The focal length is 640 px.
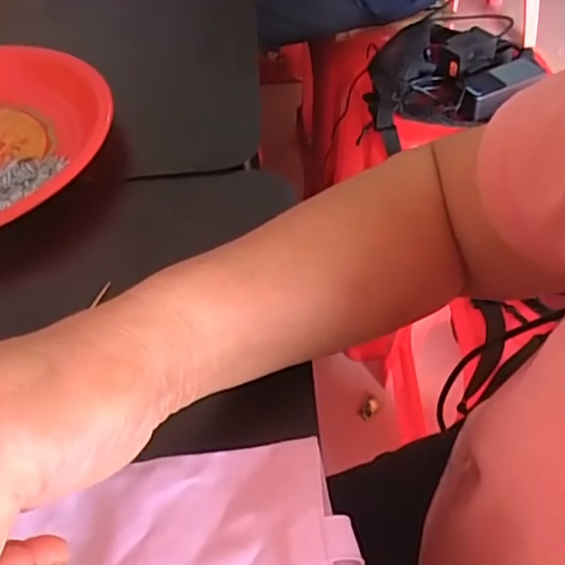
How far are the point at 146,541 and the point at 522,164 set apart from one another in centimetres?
22.8

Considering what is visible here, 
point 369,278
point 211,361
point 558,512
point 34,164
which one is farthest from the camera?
point 34,164

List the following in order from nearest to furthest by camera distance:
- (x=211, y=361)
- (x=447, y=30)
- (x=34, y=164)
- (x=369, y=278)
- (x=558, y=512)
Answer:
(x=558, y=512) < (x=211, y=361) < (x=369, y=278) < (x=34, y=164) < (x=447, y=30)

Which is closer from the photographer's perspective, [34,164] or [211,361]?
[211,361]

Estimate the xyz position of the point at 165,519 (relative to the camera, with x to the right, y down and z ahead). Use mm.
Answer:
(-49, 99, 277)

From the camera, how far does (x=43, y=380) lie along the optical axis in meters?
0.19

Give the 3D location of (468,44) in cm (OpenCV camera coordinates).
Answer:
(27.5, -35.4, 92.9)

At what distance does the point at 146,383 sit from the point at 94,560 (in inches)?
3.75

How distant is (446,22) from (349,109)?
8.59 inches

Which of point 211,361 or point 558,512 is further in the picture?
point 211,361

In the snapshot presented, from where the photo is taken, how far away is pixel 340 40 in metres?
1.15

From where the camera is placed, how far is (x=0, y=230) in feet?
1.34

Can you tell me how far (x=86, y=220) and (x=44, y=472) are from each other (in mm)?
261

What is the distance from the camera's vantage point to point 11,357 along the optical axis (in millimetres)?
196

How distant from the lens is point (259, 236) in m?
0.30

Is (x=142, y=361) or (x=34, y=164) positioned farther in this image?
(x=34, y=164)

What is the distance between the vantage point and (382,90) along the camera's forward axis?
0.93 meters

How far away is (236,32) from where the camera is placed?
64.6cm

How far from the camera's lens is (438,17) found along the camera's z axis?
41.59 inches

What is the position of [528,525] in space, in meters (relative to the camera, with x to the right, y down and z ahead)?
(0.091, 0.089, 0.238)

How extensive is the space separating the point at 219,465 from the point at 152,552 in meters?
0.05

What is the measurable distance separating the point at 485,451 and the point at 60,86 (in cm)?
41.5

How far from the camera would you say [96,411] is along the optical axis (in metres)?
0.20
